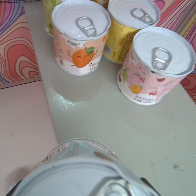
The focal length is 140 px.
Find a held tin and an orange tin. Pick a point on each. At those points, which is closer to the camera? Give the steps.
Held tin: pixel (79, 181), depth: about 6.0 cm
Orange tin: pixel (80, 41), depth: about 16.5 cm
Comparison: 6.0 < 16.5
Closer to the camera: held tin
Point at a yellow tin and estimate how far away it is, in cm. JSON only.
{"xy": [122, 34], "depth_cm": 19.3}
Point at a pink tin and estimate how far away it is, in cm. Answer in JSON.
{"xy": [152, 69], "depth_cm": 15.1}
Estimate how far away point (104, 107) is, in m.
0.197
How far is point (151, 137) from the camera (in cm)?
18.3
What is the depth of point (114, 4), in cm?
20.0
